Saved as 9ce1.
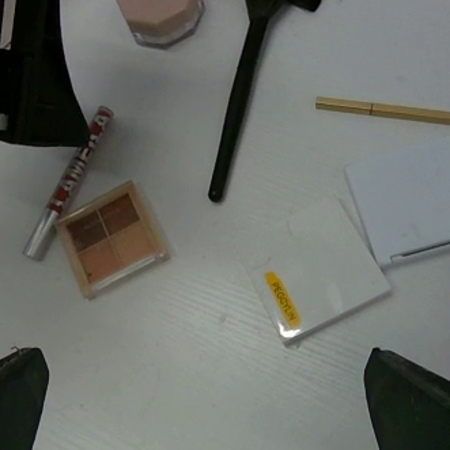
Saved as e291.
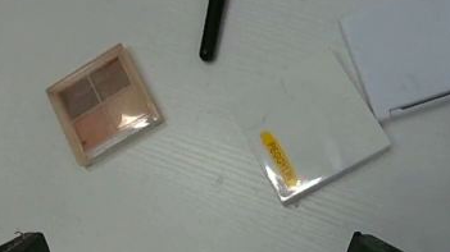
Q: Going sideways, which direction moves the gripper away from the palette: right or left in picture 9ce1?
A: Right
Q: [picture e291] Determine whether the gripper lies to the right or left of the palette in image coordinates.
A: Right
